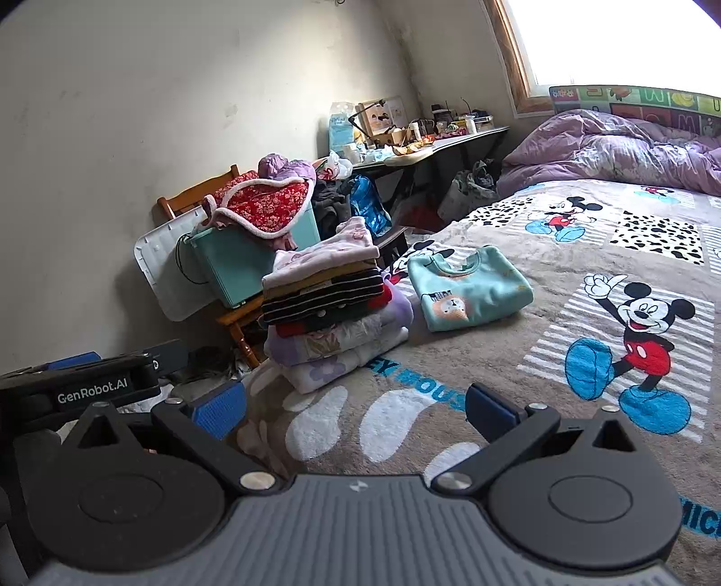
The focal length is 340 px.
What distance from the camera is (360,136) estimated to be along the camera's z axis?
1677 millimetres

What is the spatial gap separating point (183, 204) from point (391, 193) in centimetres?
123.7

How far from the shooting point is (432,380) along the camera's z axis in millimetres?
480

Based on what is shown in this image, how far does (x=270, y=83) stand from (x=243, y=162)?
18.67 inches

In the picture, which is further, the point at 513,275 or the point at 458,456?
the point at 513,275

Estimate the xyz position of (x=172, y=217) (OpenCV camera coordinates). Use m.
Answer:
(-0.801, -0.380, 1.275)

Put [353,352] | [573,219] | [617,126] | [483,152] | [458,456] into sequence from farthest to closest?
[483,152] → [617,126] → [573,219] → [353,352] → [458,456]

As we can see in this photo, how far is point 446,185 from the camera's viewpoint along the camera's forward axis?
6.809ft

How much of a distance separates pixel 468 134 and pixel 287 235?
115.1 cm

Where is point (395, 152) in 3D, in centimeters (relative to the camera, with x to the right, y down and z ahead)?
(15.7, -62.5, 128.6)

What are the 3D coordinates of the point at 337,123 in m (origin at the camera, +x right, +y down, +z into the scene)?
(-0.103, -0.961, 1.607)

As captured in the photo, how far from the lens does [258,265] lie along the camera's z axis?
3.716 ft

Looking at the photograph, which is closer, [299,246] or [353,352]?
[353,352]

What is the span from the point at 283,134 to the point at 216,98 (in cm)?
41.0

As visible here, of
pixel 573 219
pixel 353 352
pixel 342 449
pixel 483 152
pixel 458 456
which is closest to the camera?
pixel 458 456

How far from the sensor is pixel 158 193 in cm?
128.3

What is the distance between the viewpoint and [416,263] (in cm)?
66.1

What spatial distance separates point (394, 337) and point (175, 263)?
1.091 meters

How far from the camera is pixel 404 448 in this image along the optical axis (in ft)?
1.298

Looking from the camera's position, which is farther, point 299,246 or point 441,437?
point 299,246

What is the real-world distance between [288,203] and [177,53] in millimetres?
1088

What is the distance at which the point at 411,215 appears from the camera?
2.078m

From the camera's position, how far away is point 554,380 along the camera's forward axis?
40.1 centimetres
